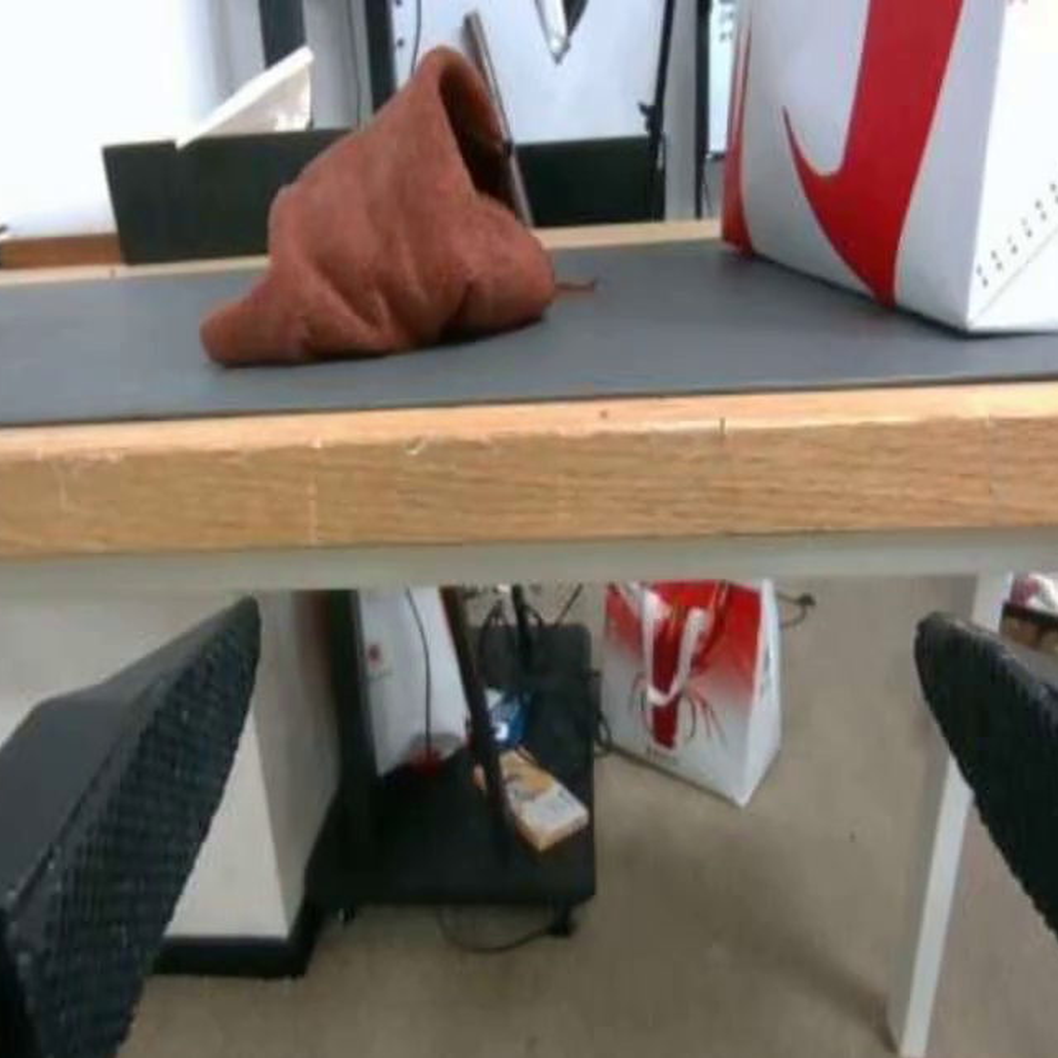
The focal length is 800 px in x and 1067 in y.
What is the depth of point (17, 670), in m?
1.03
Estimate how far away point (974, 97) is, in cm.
22.9
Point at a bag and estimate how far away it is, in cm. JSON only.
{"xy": [688, 644], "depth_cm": 139.4}
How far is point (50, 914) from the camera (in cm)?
6.7
